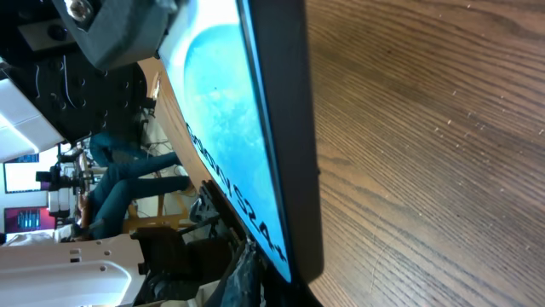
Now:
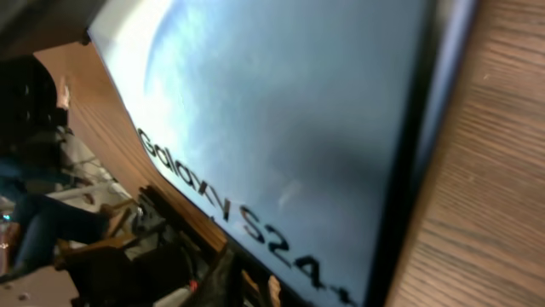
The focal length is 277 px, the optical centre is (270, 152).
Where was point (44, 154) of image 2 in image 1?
[130, 131]
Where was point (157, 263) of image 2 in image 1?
[208, 252]
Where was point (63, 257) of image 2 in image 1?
[136, 228]
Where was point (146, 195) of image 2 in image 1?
[207, 188]
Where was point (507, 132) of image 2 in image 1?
out of view
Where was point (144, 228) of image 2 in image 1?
[201, 218]
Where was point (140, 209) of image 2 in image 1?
[199, 199]
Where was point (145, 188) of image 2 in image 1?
[206, 181]
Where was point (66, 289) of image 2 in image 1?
[137, 255]
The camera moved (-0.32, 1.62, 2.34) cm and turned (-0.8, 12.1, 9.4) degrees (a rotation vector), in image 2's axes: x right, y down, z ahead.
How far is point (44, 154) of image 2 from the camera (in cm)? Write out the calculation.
Match in image 1: (130, 131)
Lens distortion: small
Corrected for the turn = (130, 131) rotated by (0.8, -12.1, -9.4) degrees = (44, 156)
Shift in y = 156 - 154 = 2 px, too small to triangulate
Depth by eye ~ 361.7 cm
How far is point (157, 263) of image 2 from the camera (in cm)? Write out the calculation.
Match in image 1: (208, 252)
Lens distortion: small
Corrected for the turn = (208, 252) rotated by (0.8, -12.1, -9.4) degrees = (162, 268)
Shift in x = 162 - 157 = 5 px, too small to triangulate
Depth by eye ~ 33.7 cm
